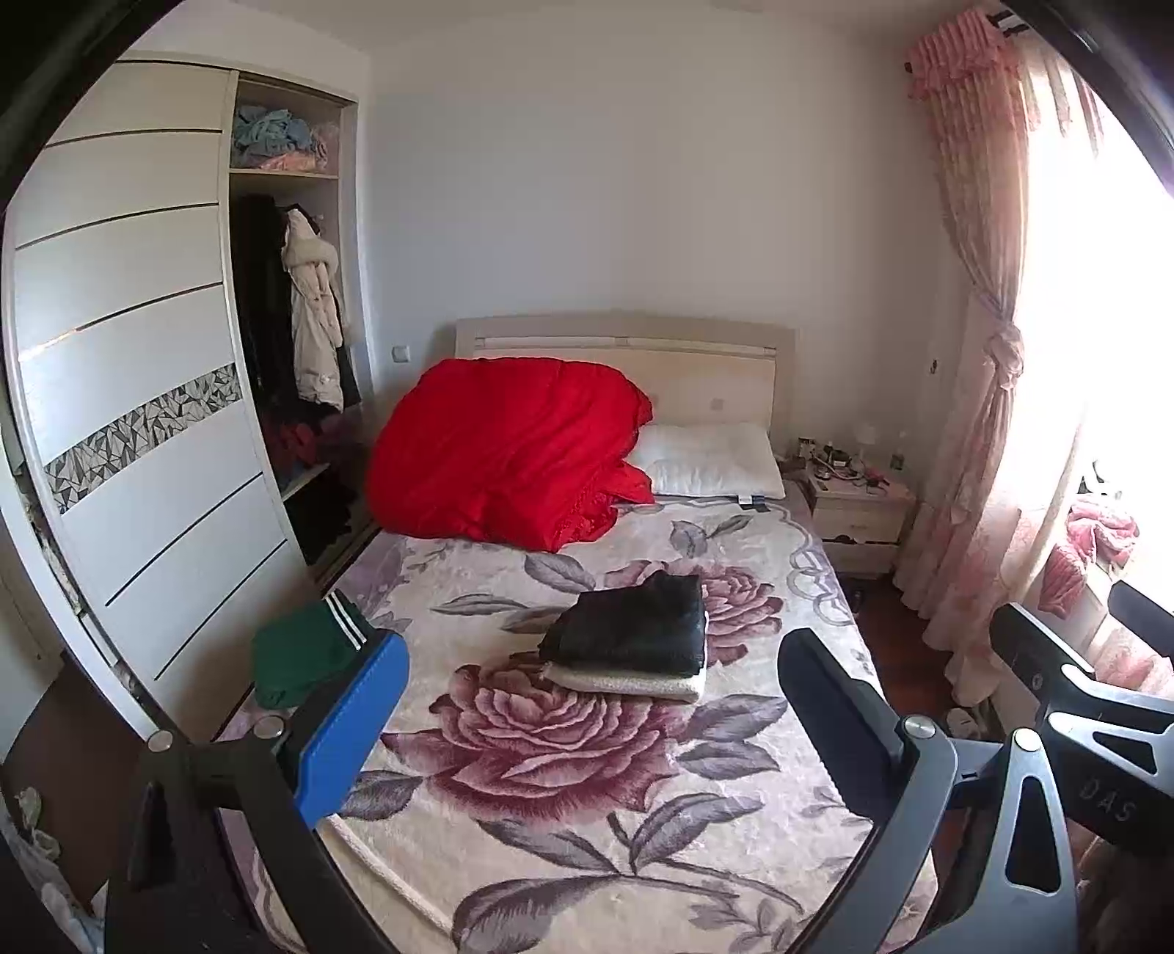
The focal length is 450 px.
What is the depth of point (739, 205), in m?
1.191
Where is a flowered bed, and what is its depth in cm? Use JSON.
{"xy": [587, 821], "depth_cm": 44.8}
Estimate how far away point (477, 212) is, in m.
1.330
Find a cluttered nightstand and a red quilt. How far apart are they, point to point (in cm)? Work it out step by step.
Cluttered nightstand: at (858, 505), depth ≈ 123.3 cm
Red quilt: at (507, 452), depth ≈ 107.7 cm
Difference in the image plane ≈ 105.7 cm
Depth difference = 123.3 - 107.7 = 15.6 cm
Distance = √(difference in the image plane² + depth difference²) = √(105.7² + 15.6²) = 106.8 cm
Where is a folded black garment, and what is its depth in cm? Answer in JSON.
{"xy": [630, 624], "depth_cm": 67.9}
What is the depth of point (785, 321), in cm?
133.4
